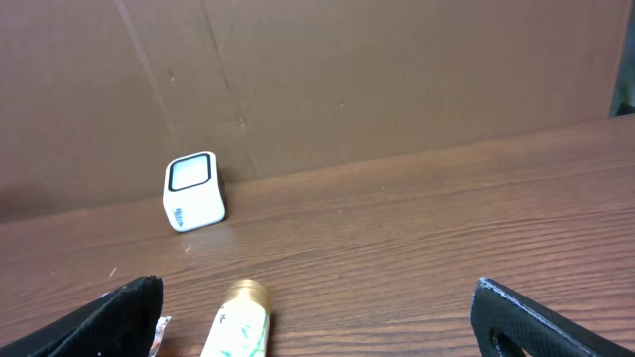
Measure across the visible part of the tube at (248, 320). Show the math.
True size ≈ 4.7 cm
Edge pixels: (216, 317), (269, 322)
Apparent size = sqrt((269 - 216)^2 + (322 - 317)^2) = 53 px
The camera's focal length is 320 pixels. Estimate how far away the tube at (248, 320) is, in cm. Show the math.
Distance = focal length * true size / apparent size = 320 * 4.7 / 53 = 28.4 cm
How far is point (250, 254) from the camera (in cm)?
43.6
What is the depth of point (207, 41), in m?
0.563
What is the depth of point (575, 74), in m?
0.564
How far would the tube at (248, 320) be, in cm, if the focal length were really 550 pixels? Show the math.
Distance = focal length * true size / apparent size = 550 * 4.7 / 53 = 48.8 cm
